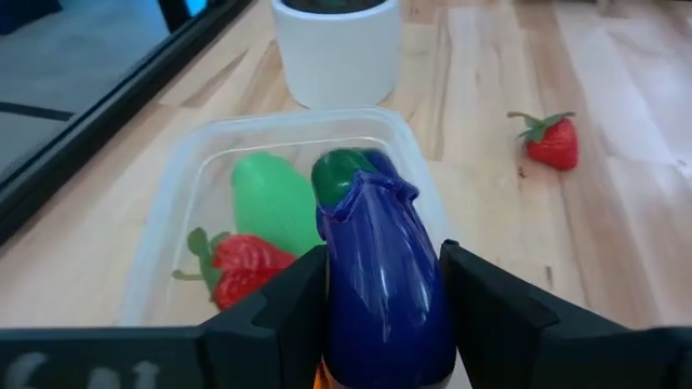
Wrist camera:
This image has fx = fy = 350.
Is a leftward move in the image the correct choice for getting from the strawberry at <243, 275> to the dark purple eggplant at <372, 226>? No
Looking through the camera, which side of the strawberry at <243, 275> does the dark purple eggplant at <372, 226> sit on, left or right? Right
